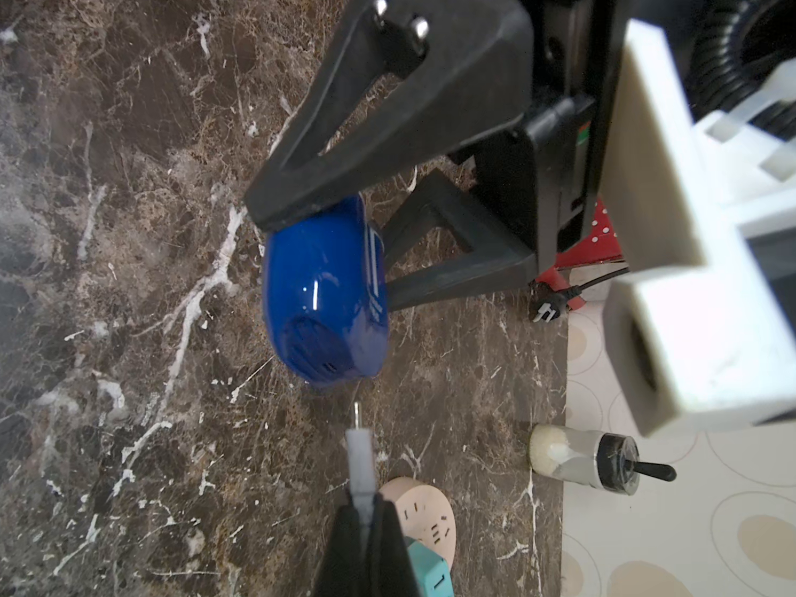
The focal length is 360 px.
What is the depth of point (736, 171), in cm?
8.6
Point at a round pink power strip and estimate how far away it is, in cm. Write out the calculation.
Location: (421, 503)
Edges: (403, 477), (452, 564)
Size in pixels = √((452 − 403)² + (564 − 477)²) = 100 px
Actual size ≈ 9.4 cm
Depth = focal length × actual size / size in pixels = 360 × 9.4 / 100 = 33.8 cm
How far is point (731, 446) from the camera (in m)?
0.447
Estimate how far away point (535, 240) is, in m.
0.132
